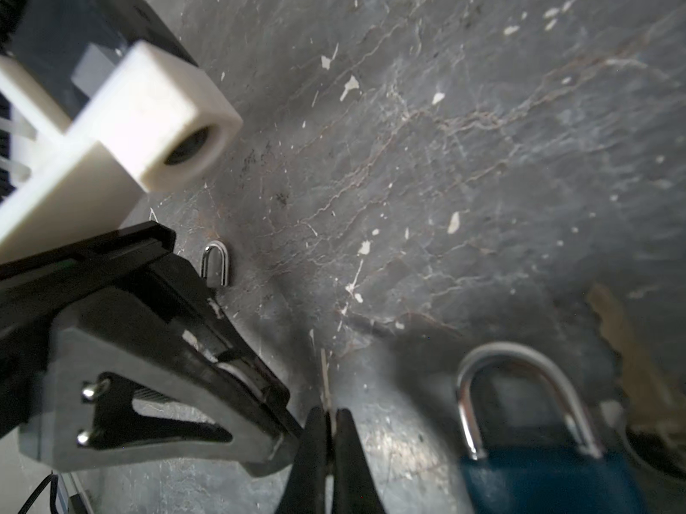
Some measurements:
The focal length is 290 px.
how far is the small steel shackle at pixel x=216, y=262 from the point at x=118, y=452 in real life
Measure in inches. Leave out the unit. 4.6
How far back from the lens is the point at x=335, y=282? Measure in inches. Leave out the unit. 5.2
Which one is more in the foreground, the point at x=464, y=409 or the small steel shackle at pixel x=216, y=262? point at x=464, y=409
